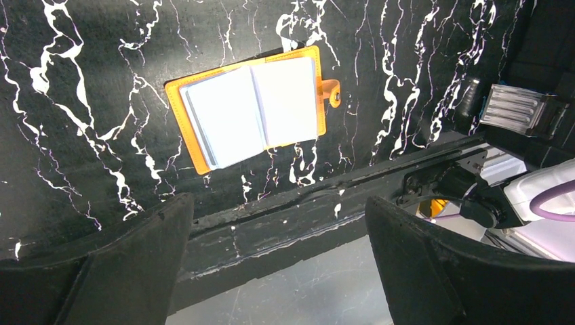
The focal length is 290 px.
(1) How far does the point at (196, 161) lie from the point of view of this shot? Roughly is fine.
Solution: About 12 inches.
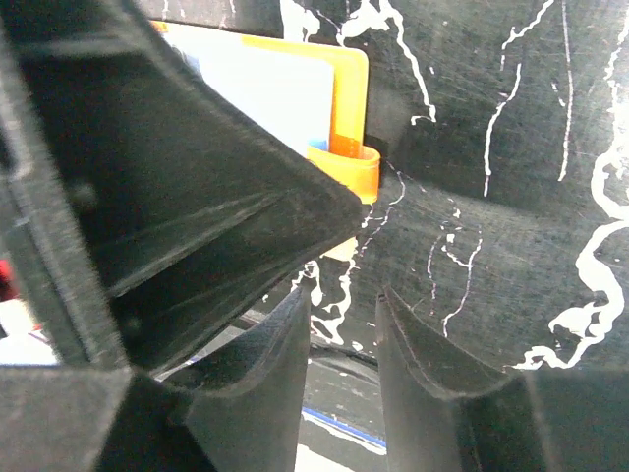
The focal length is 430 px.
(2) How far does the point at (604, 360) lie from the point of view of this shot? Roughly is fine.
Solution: About 8 inches.
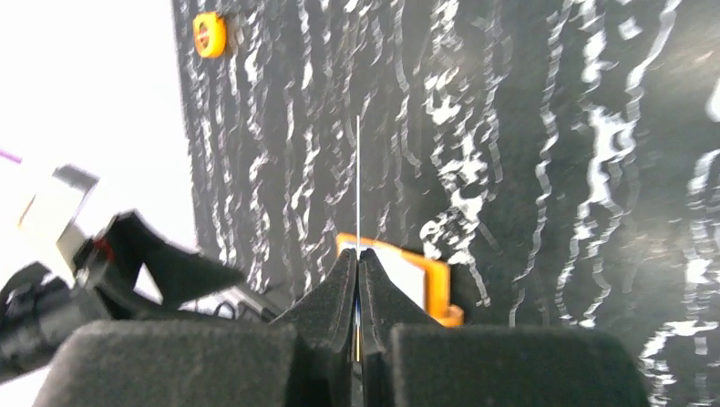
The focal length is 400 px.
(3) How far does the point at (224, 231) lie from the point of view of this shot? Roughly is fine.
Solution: About 28 inches.
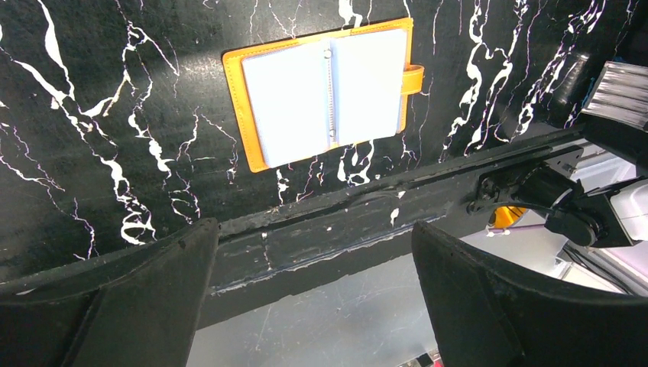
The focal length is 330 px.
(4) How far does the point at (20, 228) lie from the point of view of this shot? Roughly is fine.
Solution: About 10 inches.
